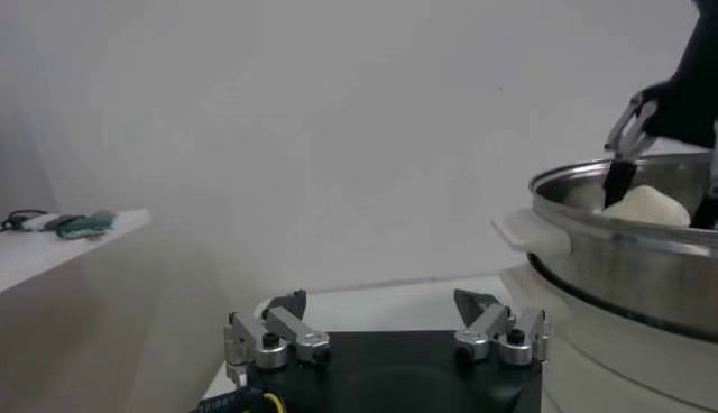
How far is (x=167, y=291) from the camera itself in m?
0.696

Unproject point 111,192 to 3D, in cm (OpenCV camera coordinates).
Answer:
(-44.4, -3.1, 64.7)

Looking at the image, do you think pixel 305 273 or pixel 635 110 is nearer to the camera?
pixel 635 110

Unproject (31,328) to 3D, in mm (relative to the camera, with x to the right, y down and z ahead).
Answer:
(-655, 234, 723)

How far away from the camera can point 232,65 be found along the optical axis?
0.587 m

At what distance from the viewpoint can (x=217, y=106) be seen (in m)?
0.605

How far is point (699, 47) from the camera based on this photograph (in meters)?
0.263

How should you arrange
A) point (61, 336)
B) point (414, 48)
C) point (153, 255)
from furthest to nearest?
point (61, 336)
point (153, 255)
point (414, 48)

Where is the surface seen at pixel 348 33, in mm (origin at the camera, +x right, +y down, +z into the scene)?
(-22, -275, 571)

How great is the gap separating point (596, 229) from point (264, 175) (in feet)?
1.657

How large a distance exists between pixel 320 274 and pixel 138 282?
34.7 centimetres

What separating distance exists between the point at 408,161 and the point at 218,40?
360mm

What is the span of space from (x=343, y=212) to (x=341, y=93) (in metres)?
0.199

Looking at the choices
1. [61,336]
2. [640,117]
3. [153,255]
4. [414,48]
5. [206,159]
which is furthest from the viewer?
[61,336]

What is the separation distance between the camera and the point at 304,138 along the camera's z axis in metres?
0.615

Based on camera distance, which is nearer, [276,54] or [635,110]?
[635,110]

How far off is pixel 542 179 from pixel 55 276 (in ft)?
2.785

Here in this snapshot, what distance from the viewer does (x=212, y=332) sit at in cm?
71.7

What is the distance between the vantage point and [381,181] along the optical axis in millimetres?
632

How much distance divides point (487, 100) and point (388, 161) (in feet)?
0.609

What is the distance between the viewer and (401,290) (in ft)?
2.146

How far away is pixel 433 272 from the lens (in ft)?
2.208
